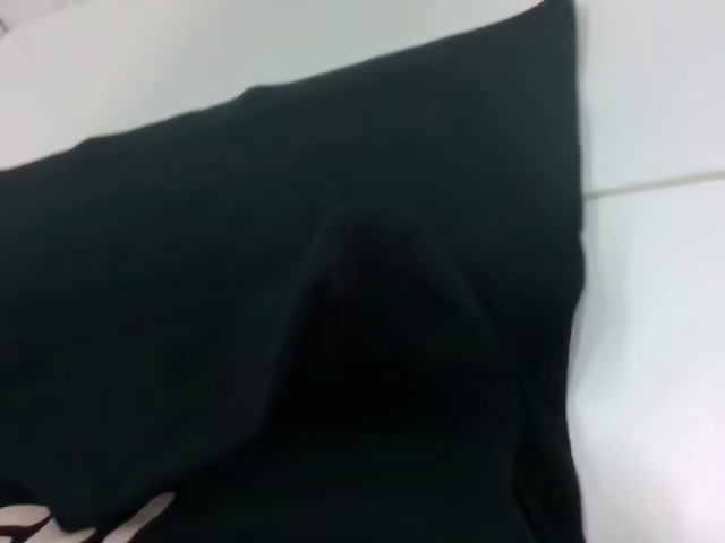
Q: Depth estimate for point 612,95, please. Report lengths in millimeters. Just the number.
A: 371
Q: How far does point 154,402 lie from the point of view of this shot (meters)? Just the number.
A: 0.346
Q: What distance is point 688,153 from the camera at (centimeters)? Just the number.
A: 31.9
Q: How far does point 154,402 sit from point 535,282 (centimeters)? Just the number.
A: 19.5
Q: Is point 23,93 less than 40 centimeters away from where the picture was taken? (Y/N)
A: N
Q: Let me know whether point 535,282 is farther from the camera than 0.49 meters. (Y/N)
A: N
